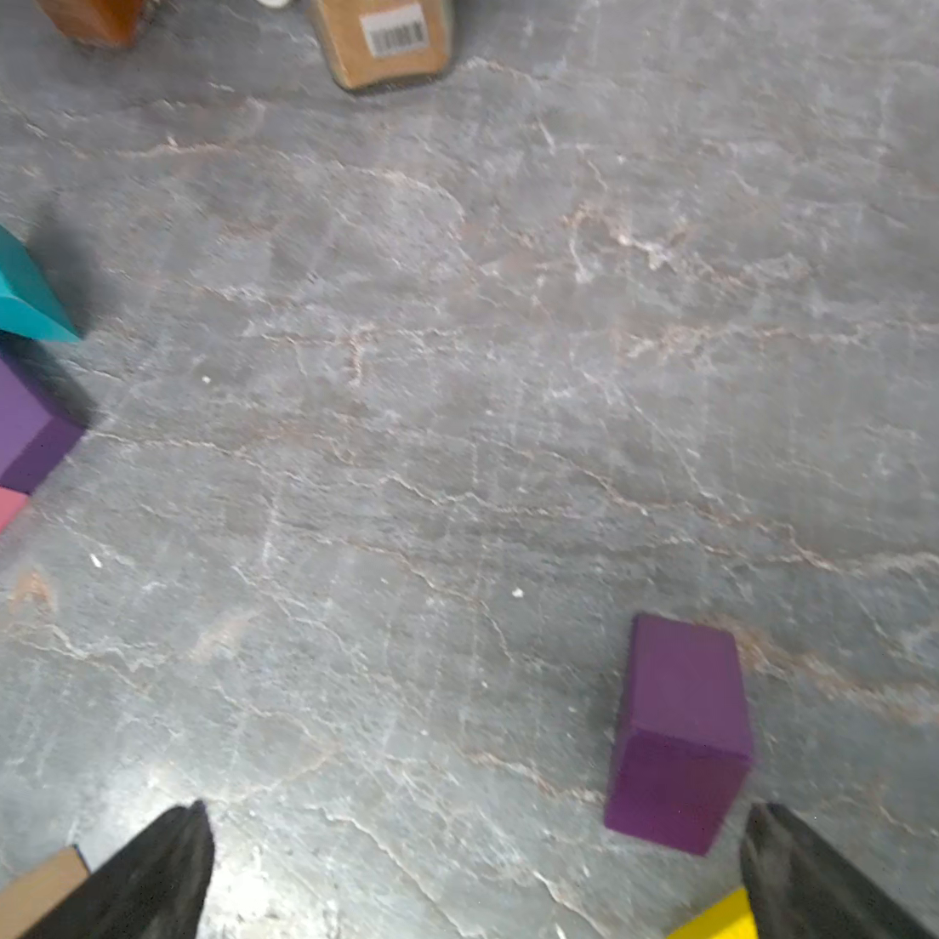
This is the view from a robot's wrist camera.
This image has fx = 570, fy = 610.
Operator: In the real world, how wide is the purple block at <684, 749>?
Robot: 0.031 metres
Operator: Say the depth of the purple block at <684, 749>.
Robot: 0.139 metres
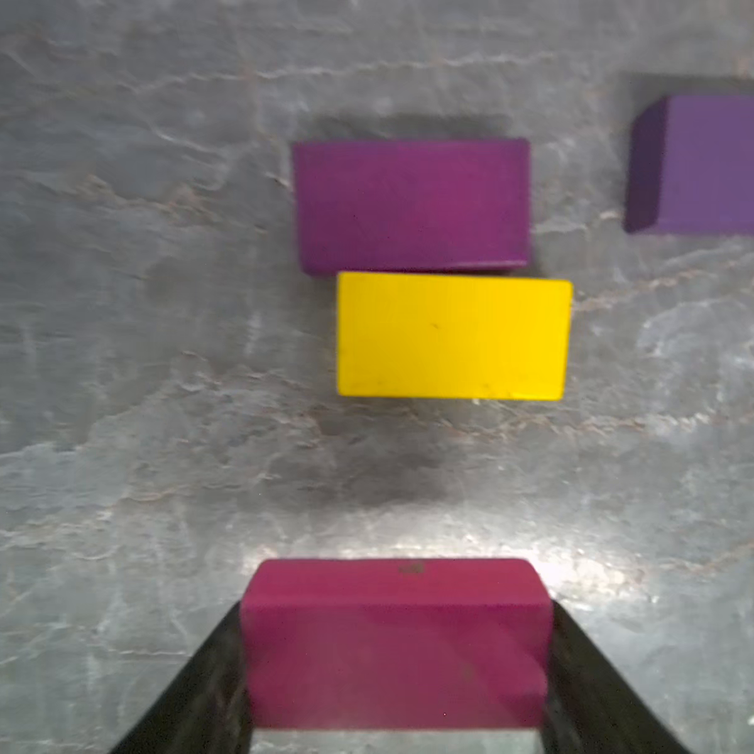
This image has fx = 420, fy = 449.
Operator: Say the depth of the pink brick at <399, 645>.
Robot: 0.082 metres
